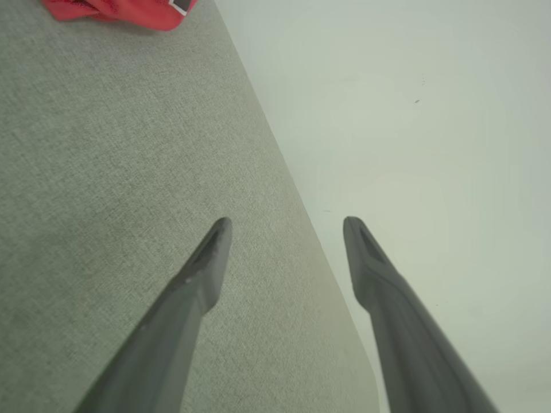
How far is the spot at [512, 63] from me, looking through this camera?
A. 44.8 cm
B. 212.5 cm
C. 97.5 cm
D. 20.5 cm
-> A. 44.8 cm
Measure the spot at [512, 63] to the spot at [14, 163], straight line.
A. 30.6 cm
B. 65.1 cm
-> B. 65.1 cm
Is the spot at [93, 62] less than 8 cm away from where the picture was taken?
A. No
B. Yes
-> A. No
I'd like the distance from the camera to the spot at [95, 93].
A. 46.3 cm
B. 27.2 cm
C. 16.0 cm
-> C. 16.0 cm
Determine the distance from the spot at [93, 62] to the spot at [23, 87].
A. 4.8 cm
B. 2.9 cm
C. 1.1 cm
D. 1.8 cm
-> A. 4.8 cm
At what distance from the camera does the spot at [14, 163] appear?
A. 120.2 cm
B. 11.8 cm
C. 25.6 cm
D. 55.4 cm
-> B. 11.8 cm
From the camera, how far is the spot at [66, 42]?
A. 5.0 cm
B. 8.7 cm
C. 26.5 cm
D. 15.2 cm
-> D. 15.2 cm
